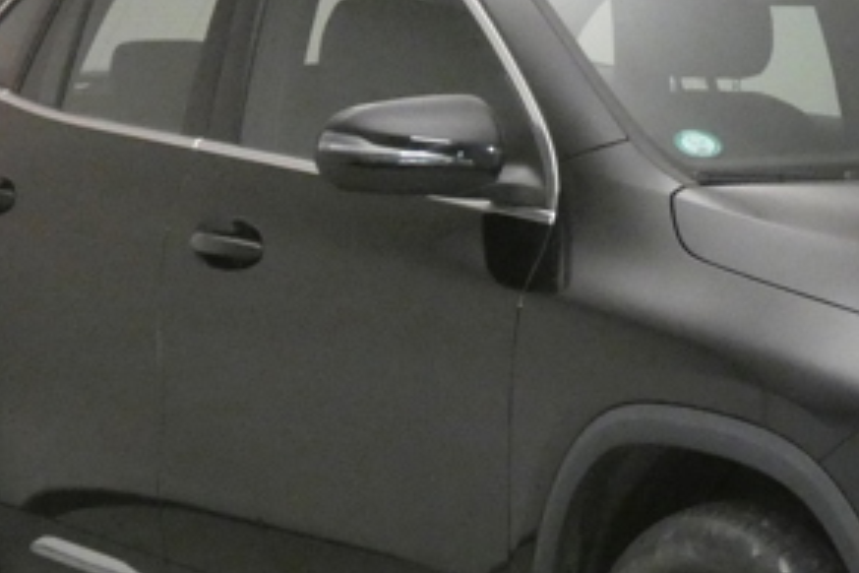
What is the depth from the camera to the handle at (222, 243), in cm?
525.3
